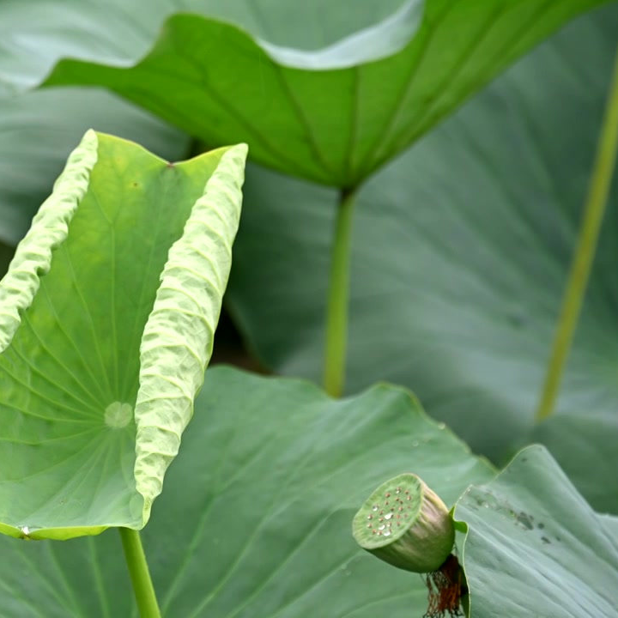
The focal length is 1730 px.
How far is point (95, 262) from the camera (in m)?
1.339
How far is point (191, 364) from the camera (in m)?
1.212
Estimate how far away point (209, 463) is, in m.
1.548
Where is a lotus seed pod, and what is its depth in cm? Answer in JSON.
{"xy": [406, 524], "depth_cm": 115.6}
